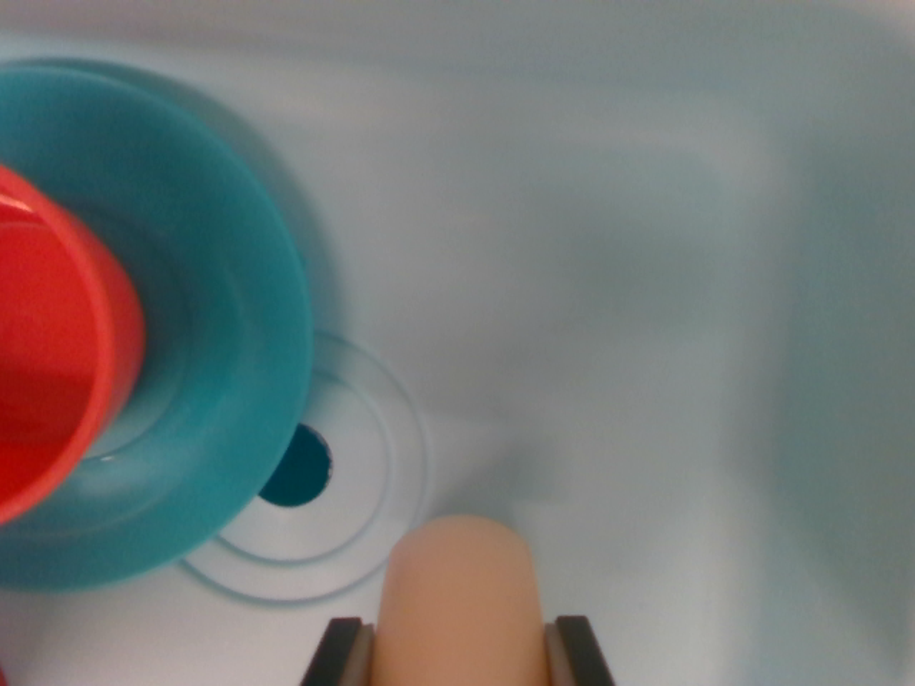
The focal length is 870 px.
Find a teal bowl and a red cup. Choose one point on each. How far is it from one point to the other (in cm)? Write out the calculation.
Teal bowl: at (195, 229), depth ≈ 16.7 cm
Red cup: at (72, 315), depth ≈ 17.0 cm
Offset in the image plane ≈ 2.9 cm
Depth offset = 17.0 − 16.7 = 0.3 cm
Straight-line distance = √(offset in the image plane² + depth offset²) = √(2.9² + 0.3²) = 2.9 cm
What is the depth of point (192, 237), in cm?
16.7
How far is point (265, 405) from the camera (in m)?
0.17
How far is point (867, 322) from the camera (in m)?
0.16
